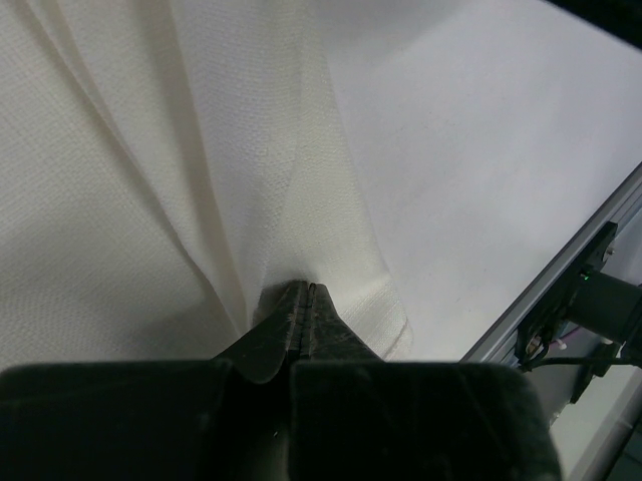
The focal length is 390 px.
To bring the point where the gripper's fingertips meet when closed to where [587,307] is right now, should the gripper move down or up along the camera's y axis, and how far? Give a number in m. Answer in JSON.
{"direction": "down", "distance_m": 0.046}

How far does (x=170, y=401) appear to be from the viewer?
0.105ft

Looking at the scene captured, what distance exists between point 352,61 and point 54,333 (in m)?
0.117

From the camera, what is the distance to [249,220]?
4.85 inches

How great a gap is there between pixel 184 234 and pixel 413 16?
0.108 meters

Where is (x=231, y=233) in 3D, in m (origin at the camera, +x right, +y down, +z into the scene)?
(-0.029, -0.004, 0.122)

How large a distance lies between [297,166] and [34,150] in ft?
0.231

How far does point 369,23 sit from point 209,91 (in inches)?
2.35

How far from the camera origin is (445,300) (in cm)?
24.4

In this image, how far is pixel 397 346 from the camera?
217mm

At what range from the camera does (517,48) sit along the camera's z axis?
0.186 metres

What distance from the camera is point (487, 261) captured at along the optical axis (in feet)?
0.864

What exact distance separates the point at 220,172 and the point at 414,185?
95 mm

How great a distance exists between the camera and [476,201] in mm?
221

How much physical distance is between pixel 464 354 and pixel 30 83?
0.309 m

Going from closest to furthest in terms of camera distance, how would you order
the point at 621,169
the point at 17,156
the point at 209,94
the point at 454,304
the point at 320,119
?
the point at 17,156
the point at 209,94
the point at 320,119
the point at 454,304
the point at 621,169

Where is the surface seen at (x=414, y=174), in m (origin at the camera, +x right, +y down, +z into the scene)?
(0.040, -0.031, 0.173)

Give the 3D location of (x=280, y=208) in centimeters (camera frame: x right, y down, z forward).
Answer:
(-1.4, -1.2, 12.8)

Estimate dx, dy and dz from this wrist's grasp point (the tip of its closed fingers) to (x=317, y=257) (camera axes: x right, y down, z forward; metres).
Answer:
(0.003, -0.012, 0.001)

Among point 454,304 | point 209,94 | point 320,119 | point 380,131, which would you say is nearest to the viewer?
point 209,94

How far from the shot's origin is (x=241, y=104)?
0.107 metres

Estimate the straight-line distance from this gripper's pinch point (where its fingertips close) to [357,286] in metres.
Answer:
0.031

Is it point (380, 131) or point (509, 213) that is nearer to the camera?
point (380, 131)

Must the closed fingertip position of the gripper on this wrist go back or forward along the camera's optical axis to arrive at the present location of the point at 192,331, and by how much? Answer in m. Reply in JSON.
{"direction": "back", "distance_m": 0.020}

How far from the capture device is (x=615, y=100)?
1.011ft

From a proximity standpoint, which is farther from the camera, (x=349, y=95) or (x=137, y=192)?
(x=349, y=95)

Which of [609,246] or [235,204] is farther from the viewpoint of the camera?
[609,246]
